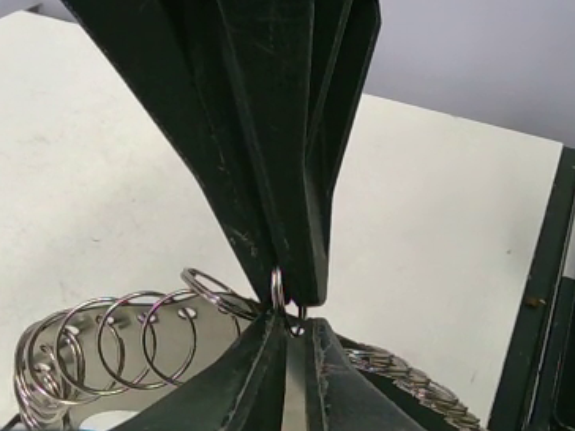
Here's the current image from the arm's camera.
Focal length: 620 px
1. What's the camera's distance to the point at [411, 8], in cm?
The depth is 66.3 centimeters.
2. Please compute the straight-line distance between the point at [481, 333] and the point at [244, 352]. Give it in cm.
My estimate is 33.8 centimeters.
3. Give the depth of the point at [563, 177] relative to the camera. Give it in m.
I'd say 0.569 meters.
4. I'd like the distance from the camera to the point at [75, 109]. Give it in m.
I'd say 0.642 meters.
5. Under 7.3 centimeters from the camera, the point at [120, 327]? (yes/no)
no
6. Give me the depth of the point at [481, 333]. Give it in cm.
41.5 centimeters from the camera.
